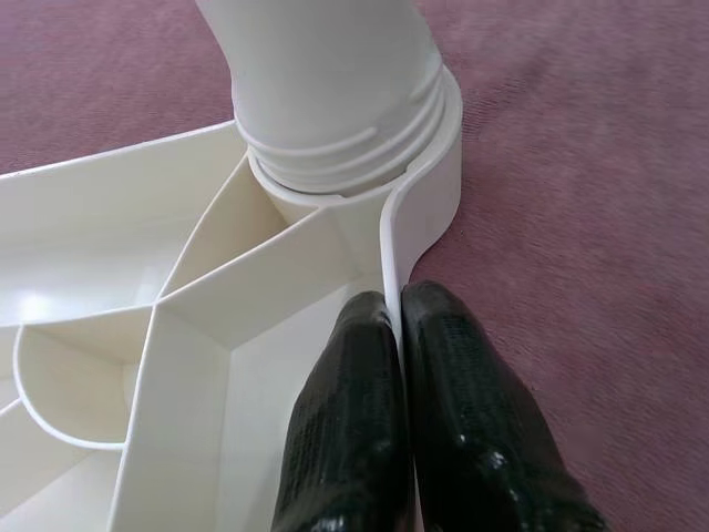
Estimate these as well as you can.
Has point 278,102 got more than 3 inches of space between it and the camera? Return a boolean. True
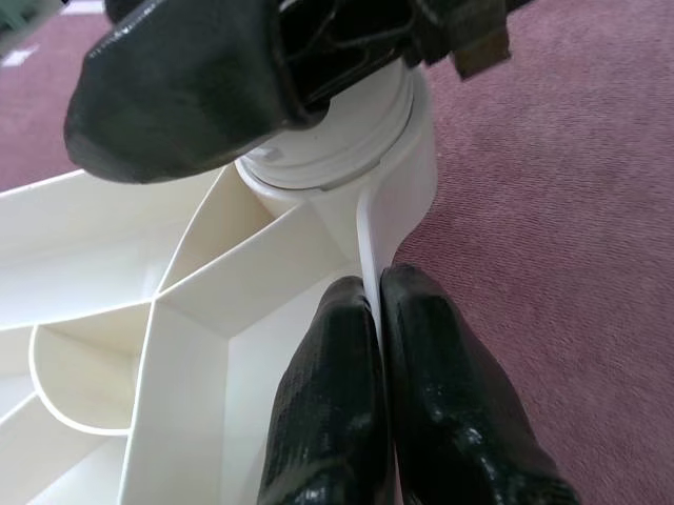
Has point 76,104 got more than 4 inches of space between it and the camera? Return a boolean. False
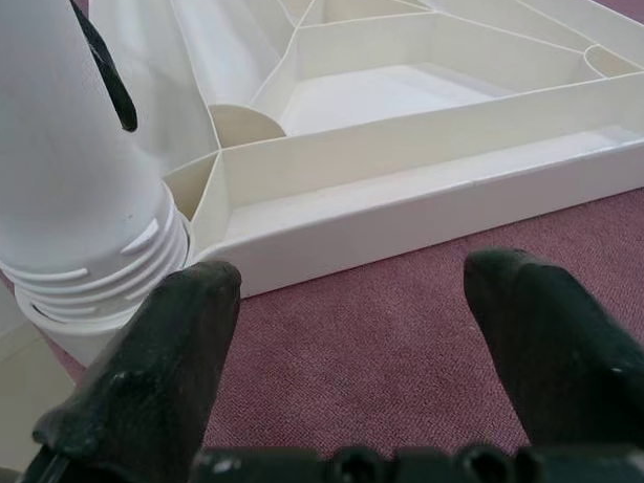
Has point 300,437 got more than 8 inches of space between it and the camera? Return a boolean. False
